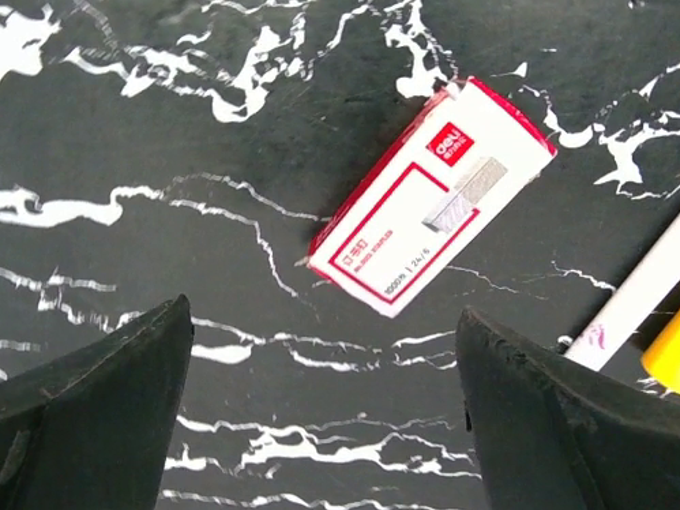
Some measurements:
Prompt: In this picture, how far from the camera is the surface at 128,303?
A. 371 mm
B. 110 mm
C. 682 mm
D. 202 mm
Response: D.

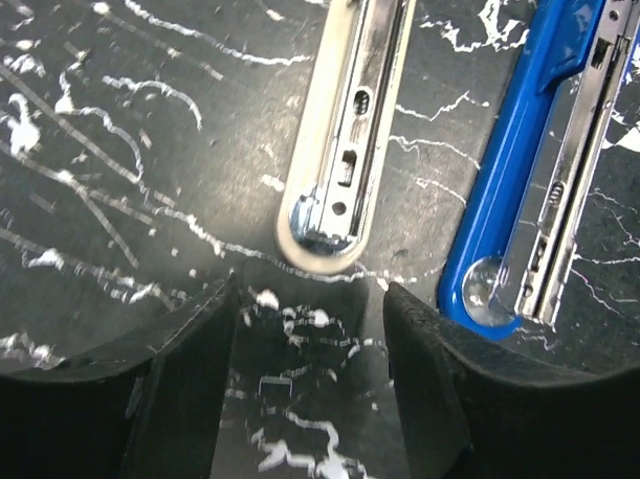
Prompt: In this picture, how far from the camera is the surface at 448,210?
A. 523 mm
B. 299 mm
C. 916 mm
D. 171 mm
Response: D.

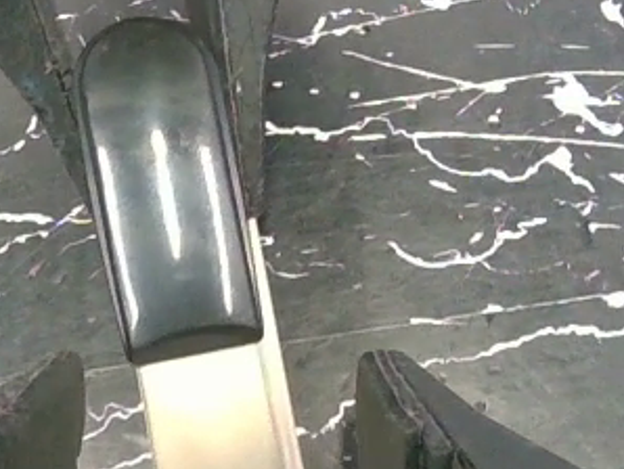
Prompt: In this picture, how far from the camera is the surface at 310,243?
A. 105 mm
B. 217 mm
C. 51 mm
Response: B.

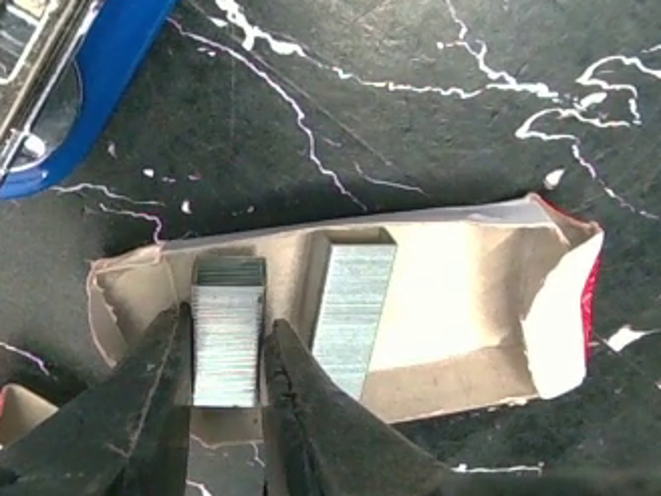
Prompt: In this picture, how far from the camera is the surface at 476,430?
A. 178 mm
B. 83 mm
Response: A.

